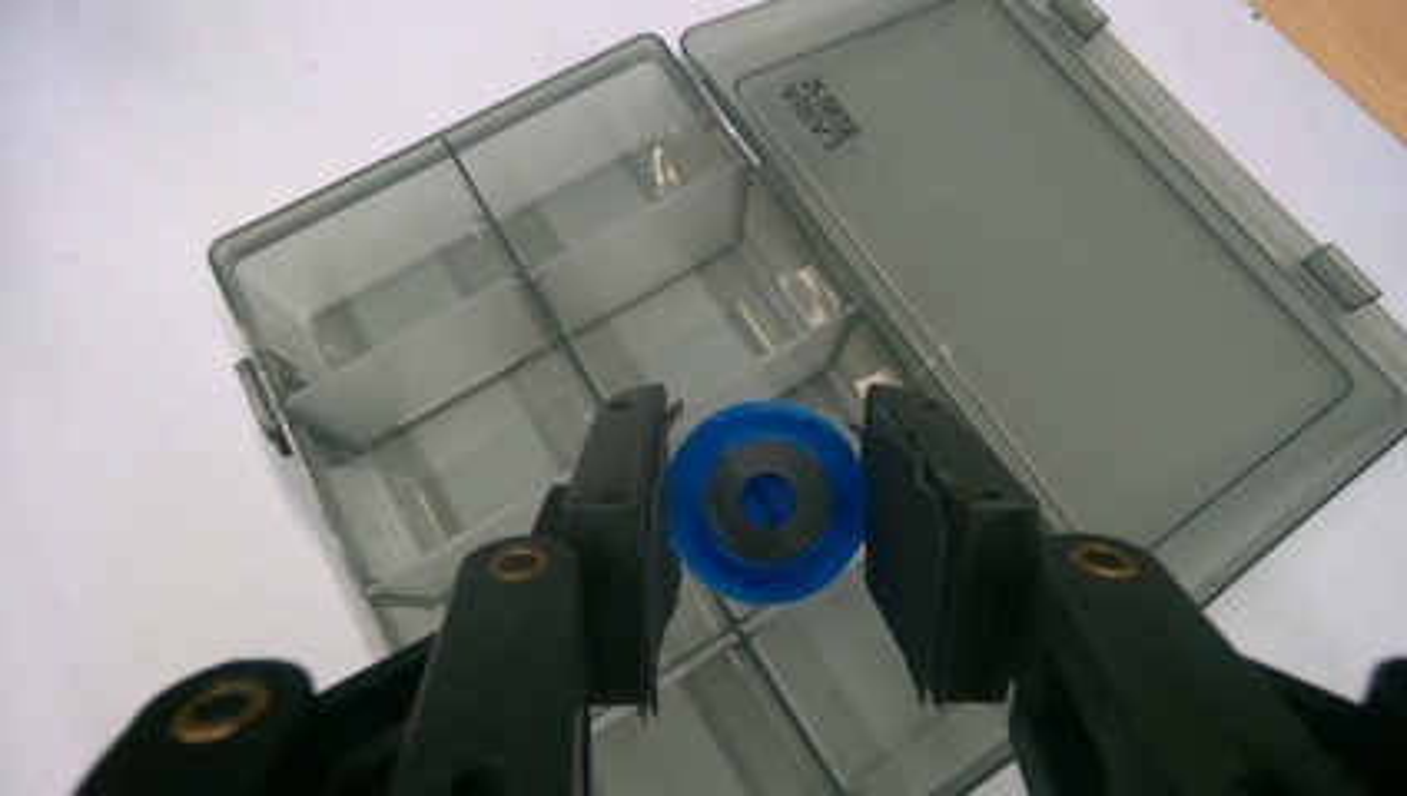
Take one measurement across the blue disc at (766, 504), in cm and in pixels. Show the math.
Physical size ≈ 2.6 cm
Opposite edges: (766, 402), (766, 601)
Apparent size = 601 − 402 = 199 px
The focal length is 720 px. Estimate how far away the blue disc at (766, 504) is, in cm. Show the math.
Distance = focal length × physical size ÷ apparent size = 720 × 2.6 ÷ 199 = 9.4 cm
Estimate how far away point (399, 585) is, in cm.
15.8
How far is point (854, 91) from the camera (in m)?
0.228
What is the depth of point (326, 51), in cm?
24.7
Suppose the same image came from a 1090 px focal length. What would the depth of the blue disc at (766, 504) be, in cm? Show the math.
Distance = focal length × physical size ÷ apparent size = 1090 × 2.6 ÷ 199 = 14.2 cm
